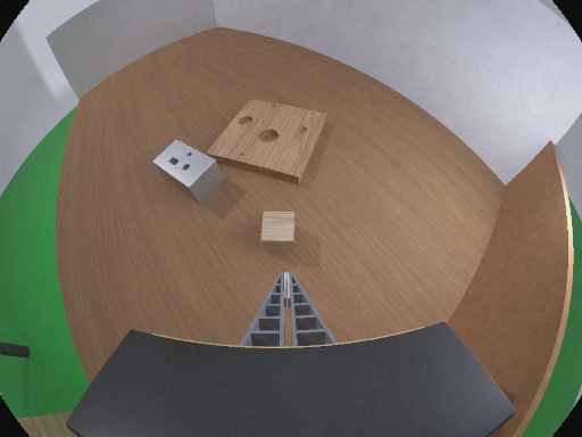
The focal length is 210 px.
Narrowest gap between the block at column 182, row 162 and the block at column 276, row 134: 2.1 cm
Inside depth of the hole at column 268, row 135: 1.7 cm
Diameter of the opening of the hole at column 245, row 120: 3.4 cm
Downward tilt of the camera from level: 64 deg
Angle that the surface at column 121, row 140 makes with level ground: 0 deg
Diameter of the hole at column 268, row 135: 4.3 cm
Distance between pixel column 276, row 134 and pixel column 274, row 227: 23.2 cm
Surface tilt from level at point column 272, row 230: 0 deg
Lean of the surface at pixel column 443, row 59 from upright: 0 deg
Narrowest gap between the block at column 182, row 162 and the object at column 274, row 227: 12.5 cm
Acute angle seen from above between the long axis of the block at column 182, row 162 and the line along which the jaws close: 34 deg
